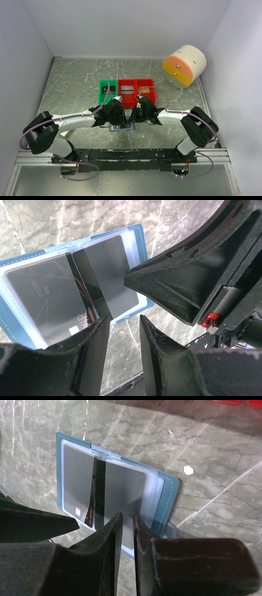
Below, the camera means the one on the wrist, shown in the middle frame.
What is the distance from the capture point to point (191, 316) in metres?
0.144

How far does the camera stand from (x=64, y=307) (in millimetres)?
156

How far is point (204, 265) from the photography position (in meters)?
0.114

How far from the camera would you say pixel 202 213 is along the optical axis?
21.2 cm

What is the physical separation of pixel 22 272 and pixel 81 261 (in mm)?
52

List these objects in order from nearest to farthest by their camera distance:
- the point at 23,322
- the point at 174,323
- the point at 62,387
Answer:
1. the point at 62,387
2. the point at 23,322
3. the point at 174,323

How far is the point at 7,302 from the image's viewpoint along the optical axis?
13.9 cm

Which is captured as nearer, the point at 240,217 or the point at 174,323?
the point at 240,217

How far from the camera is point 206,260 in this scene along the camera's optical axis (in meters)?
0.107

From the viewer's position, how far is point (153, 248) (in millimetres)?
194

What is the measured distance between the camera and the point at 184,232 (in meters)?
0.208

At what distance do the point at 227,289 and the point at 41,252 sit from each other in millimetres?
153

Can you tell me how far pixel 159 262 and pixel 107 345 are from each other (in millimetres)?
129

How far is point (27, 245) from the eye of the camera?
13.4 cm

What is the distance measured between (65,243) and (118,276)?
0.063 meters

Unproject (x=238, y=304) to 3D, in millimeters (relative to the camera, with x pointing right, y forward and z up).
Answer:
(73, 107, -4)

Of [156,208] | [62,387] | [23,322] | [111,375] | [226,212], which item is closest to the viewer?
[62,387]

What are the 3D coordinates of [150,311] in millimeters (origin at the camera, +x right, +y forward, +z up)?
(28, 225, -17)

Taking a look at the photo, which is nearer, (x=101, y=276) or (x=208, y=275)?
(x=208, y=275)

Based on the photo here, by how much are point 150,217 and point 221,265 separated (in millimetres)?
108

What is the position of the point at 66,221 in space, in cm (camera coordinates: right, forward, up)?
(-5.7, 14.2, 6.9)

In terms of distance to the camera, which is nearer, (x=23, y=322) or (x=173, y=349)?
(x=173, y=349)
